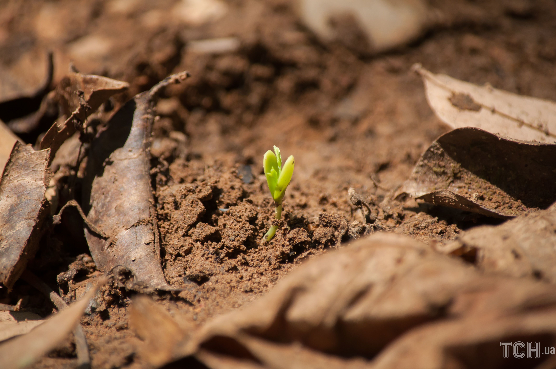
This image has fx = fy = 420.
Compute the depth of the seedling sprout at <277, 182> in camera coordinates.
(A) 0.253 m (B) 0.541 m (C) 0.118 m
(C) 0.118 m
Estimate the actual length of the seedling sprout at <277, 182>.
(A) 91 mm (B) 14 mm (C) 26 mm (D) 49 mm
(C) 26 mm
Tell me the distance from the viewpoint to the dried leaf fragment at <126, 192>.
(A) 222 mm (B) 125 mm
(B) 125 mm
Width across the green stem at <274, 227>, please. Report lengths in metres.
0.002 m
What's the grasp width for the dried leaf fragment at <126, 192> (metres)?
0.020 m
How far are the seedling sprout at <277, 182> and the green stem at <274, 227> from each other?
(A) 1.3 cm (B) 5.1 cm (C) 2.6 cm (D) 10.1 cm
(A) 1.3 cm
